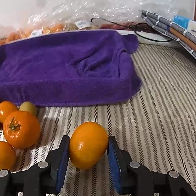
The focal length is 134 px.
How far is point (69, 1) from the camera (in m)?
0.359
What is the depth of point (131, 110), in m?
0.163
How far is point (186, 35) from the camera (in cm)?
20.4
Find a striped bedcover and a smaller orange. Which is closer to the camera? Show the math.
Striped bedcover: pixel (183, 120), depth ≈ 14.2 cm
Smaller orange: pixel (89, 144), depth ≈ 9.9 cm
Depths: 9.9 < 14.2
Closer to the camera: smaller orange
